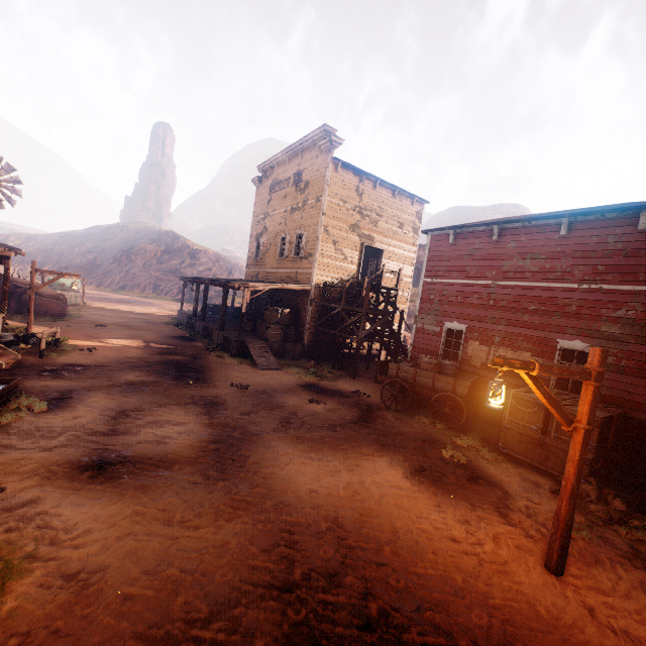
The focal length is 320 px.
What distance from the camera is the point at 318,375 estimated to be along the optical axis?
15.0 m

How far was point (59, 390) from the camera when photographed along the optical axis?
8.92 meters

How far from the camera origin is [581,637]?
3.81 m

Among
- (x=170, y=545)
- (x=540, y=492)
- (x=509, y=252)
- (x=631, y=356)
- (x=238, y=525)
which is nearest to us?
(x=170, y=545)

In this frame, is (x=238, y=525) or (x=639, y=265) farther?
(x=639, y=265)

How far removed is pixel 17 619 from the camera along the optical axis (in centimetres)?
314

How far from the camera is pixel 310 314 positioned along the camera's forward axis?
17953mm

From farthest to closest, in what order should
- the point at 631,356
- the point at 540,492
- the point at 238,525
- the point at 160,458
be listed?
the point at 631,356 → the point at 540,492 → the point at 160,458 → the point at 238,525

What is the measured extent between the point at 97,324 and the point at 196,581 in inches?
810

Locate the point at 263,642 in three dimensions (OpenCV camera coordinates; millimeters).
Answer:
(-597, 3230, 3266)

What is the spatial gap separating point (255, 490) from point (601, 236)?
1125cm

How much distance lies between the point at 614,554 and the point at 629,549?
503 mm

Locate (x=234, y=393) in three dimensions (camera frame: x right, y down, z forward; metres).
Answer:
(-2.97, 2.36, 10.86)

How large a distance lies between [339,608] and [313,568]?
1.95ft

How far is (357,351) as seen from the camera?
15.2 m

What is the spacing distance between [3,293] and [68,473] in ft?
42.1

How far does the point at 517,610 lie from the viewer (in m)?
4.07

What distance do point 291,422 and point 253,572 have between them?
5.01m

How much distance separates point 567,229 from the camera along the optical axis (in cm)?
993

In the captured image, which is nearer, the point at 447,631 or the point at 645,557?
the point at 447,631

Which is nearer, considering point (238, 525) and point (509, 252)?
point (238, 525)

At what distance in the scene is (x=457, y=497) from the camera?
6.48 m

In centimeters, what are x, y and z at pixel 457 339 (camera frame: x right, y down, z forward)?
(545, 67, 1305)
